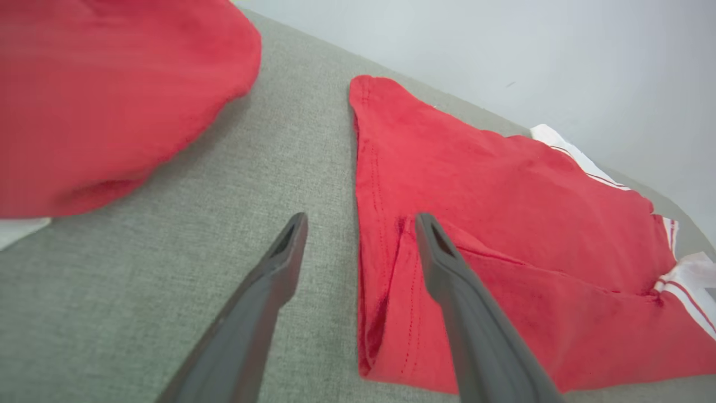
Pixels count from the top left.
Input: What's the additional depth of the surface at (578, 22) compared with the surface at (265, 66), in mm? Tell me briefly.
Output: 186 millimeters more distance.
Input: What is the true 3D distance from the surface at (265, 66) to the surface at (133, 247), in mm? Tell me briefly.
Output: About 169 millimeters.
Input: Distance of the surface at (170, 267) from the lens, in mm? Tell me briefly.
Output: Roughly 118 millimeters.
Input: Between the surface at (391, 60) and the surface at (303, 132), how far is it, in mm? Tell me briefly.
Output: They're about 353 millimeters apart.
Input: Identify whichever of the surface at (303, 132) and the surface at (391, 60) lies farther from the camera. Tell me briefly.
Output: It would be the surface at (391, 60).
Input: Measure how far the surface at (578, 22) and the surface at (170, 267) are from each other. Report lengths in mm. Tell me briefly.
Output: I get 601 millimeters.
